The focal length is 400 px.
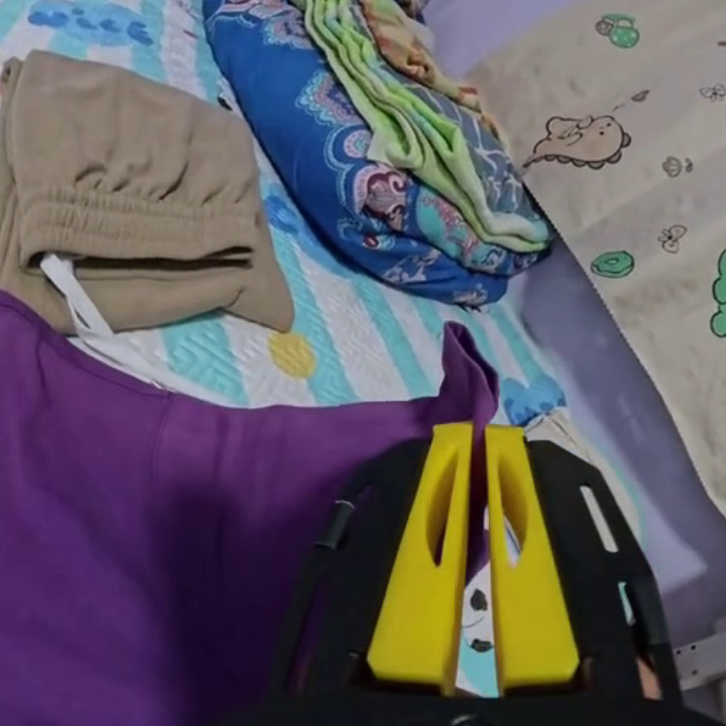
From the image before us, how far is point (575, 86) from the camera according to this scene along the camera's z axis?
0.797m

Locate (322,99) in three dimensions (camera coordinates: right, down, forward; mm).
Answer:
(-86, -406, 577)

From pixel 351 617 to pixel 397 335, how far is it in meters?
0.576

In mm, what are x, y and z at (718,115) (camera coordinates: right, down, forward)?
(711, -600, 570)

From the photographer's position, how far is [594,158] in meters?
0.758

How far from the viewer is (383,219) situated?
553 millimetres

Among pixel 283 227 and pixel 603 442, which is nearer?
pixel 283 227

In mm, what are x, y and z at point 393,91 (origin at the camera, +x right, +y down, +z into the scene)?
(20, -429, 576)

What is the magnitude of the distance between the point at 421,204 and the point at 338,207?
124mm

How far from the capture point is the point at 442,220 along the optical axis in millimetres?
622

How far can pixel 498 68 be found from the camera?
2.988ft

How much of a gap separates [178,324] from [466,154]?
1.438 feet

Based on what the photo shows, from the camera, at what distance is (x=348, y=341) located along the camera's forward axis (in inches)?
21.23

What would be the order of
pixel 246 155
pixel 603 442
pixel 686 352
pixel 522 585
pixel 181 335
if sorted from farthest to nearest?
pixel 603 442
pixel 686 352
pixel 246 155
pixel 181 335
pixel 522 585

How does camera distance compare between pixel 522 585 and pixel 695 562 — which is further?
pixel 695 562

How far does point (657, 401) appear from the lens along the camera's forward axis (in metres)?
0.734

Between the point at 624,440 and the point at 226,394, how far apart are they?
0.870 metres

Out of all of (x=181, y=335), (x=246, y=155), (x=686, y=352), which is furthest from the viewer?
(x=686, y=352)

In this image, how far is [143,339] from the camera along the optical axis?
0.326 meters

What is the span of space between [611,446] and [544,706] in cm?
98.1

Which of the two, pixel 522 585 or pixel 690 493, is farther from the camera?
pixel 690 493

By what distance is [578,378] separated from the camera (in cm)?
88.6

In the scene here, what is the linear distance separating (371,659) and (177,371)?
32.8 cm
